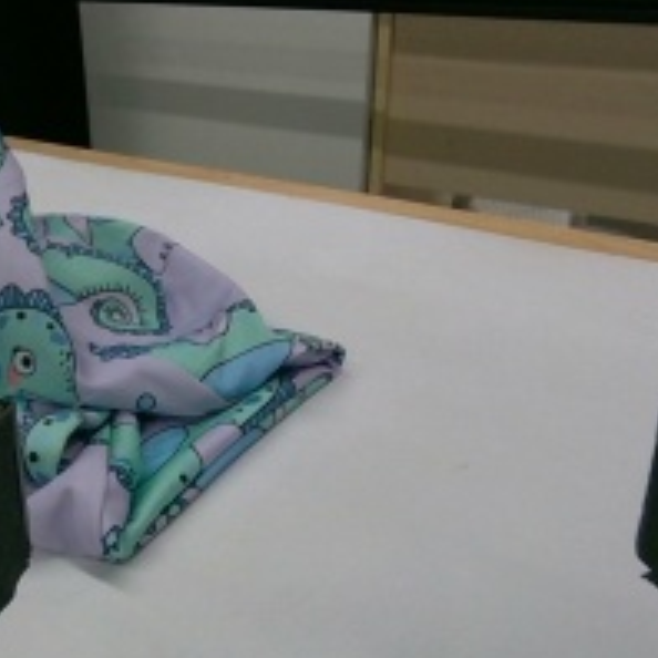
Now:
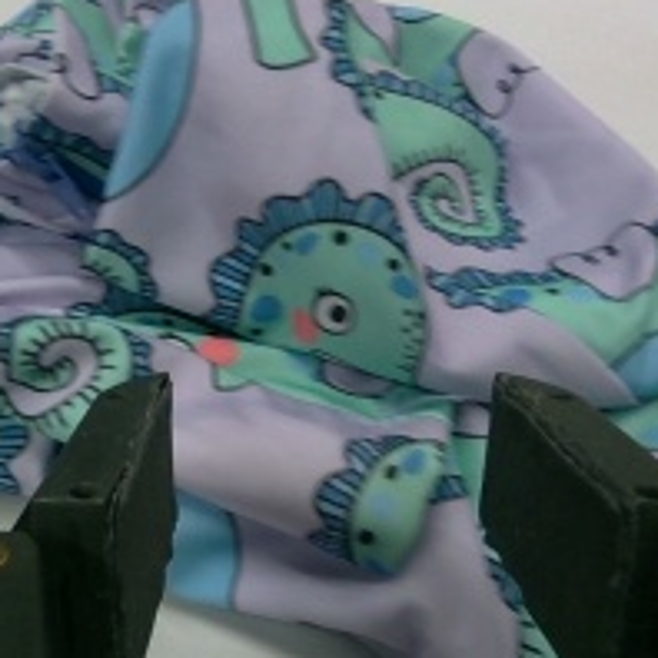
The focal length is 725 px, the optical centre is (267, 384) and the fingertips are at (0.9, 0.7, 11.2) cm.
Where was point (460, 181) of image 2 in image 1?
[128, 303]
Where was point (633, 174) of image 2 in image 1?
[226, 288]
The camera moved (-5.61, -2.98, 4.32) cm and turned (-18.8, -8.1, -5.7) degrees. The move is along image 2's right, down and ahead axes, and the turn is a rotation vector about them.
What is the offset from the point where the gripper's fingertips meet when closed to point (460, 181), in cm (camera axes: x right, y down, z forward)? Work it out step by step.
In image 1: (128, 303)
Lens distortion: small
Without the rotation = (128, 303) rotated by (18.8, 8.1, 5.7) degrees = (246, 37)
Disparity in x = 246 - 460 = -214 px
Pixels from centre = 246 - 267 = -21 px
Depth = (focal length × move right - pixels from centre × move ahead) / disparity = (725 × (-5.61) - (-21) × 4.32) / (-214) = (-4067.25 - (-90.72)) / (-214) = -3976.53 / (-214) = 18.6 cm
Right of the camera = (x - centre x) × depth / focal length = (460 - 267) × 18.6 / 725 = 5.0 cm
Down from the camera = (y - centre y) × depth / focal length = (181 - 384) × 18.6 / 725 = -5.2 cm
From the fingertips = (right, down, depth) - fingertips = (5.0, -5.2, 18.6) - (0.9, 0.7, 11.2) = (4.1, -5.9, 7.4) cm
If I closed now, would that point be between the fingertips? no
